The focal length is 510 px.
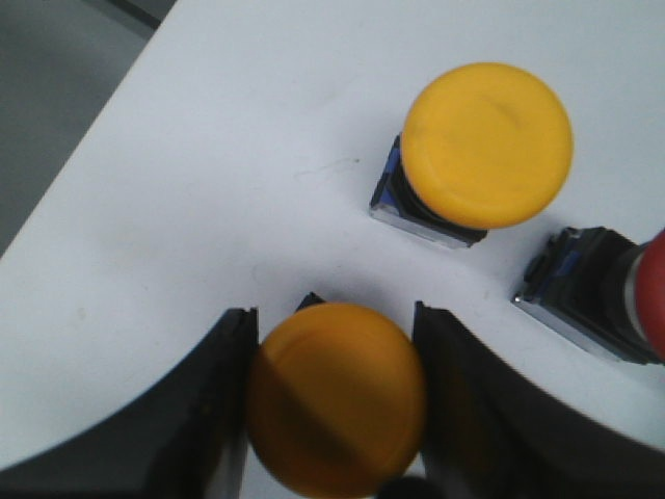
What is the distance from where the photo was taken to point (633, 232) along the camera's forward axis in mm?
189

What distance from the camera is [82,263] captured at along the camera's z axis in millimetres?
184

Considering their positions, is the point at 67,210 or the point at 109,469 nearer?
the point at 109,469

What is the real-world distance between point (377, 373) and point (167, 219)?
0.11 m

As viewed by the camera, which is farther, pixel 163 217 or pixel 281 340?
pixel 163 217

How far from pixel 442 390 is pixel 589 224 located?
11.8cm

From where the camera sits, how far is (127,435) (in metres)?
0.07

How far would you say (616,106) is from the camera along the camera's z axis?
0.635 ft

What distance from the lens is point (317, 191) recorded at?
188mm

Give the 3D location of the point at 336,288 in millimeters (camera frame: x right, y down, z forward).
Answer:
(1, 22, 184)

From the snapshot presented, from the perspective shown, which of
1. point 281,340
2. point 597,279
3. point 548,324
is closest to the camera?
point 281,340

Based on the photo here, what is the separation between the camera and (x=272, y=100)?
192 mm

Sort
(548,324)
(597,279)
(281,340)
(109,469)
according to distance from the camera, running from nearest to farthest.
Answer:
(109,469) → (281,340) → (597,279) → (548,324)

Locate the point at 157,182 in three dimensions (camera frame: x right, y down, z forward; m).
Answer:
(-0.064, -0.016, 0.187)

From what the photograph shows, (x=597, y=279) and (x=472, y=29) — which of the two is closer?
(x=597, y=279)

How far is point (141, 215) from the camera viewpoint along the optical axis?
18.6 cm

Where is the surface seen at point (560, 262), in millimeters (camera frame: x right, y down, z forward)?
(71, 11, 161)

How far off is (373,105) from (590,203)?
3.47 inches

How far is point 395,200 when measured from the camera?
0.523 feet

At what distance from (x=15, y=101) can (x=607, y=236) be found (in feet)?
3.62

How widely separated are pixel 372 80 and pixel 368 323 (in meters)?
0.12

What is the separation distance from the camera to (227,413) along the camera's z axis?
9.2cm

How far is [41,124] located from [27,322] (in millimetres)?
938
